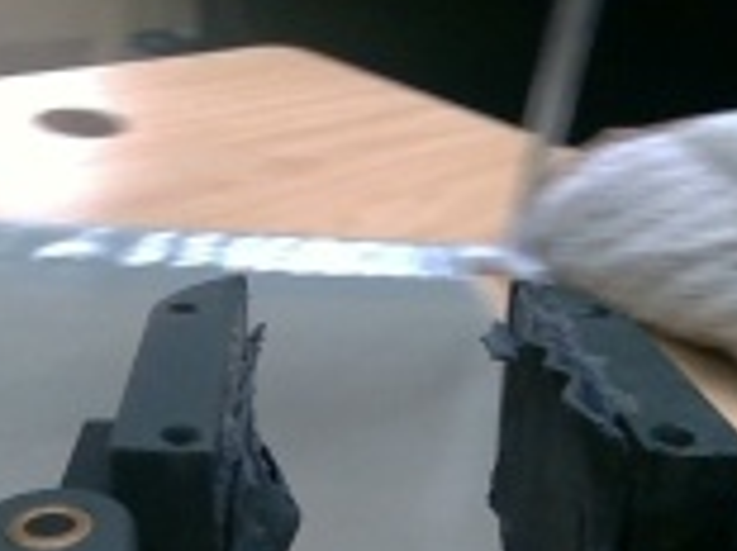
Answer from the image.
Could you tell me how far apart the surface at [672, 35] and the surface at [378, 40] really are? A rough figure will do.
45 cm
How far away does the surface at [78, 121] sit from the point where this was shot? A rough figure will do.
55 cm
From where the camera stands, is the surface at [102, 78] or the surface at [444, 339] closer?
The surface at [444, 339]
Which sits in front relative to the camera, the surface at [672, 35] or the surface at [378, 40]?
The surface at [672, 35]
Going by depth from the camera, is the surface at [644, 425] the nearer one relative to the surface at [625, 97]?
Yes
So how far is the surface at [644, 425] from the surface at [444, 339]? A rough figure will do.
32 cm
